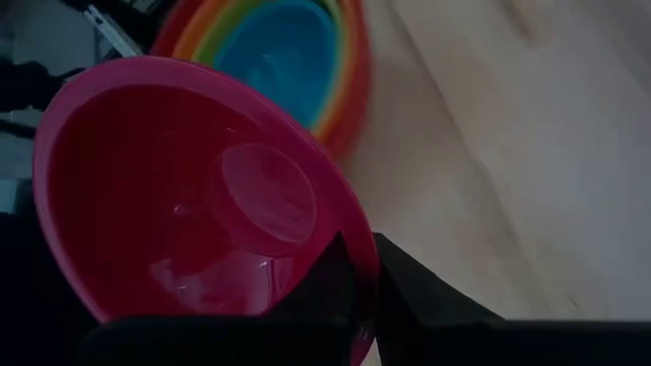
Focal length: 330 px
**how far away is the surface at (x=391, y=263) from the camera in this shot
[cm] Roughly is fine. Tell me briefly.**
The surface at (x=391, y=263) is at a depth of 8 cm.

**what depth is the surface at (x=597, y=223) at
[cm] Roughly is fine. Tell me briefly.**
From where the picture was taken, the surface at (x=597, y=223) is about 22 cm away.

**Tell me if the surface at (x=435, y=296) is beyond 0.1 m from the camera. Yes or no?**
no

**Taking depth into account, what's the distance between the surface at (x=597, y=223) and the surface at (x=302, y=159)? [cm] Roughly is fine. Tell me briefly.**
The surface at (x=302, y=159) lies at a distance from the surface at (x=597, y=223) of about 23 cm.

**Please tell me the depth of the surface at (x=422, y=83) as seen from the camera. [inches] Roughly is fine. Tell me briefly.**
Seen from the camera, the surface at (x=422, y=83) lies at a depth of 12 in.

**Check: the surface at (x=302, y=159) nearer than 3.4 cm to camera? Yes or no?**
no

